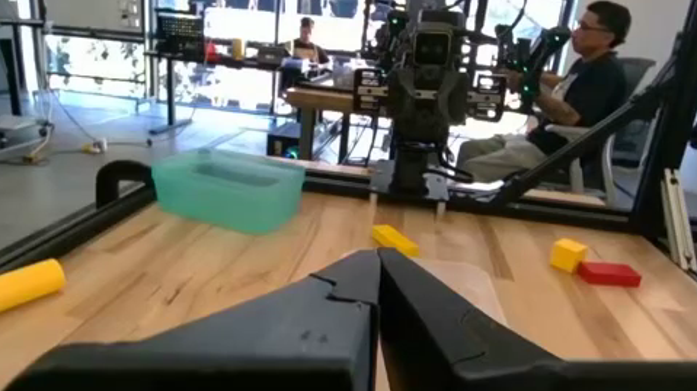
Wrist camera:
Measured from the camera, the closer of the surface at column 64, row 259 and the surface at column 588, row 212 is the surface at column 64, row 259.
The distance from the camera to the surface at column 643, row 25 is 354 cm.
Of the surface at column 118, row 284 and the surface at column 396, row 185, the one in front from the camera's view is the surface at column 118, row 284.
The surface at column 361, row 98 lies at a distance from the surface at column 118, row 284 of about 35 cm.
Relative to the camera, the surface at column 361, row 98 sits at a depth of 60 cm.
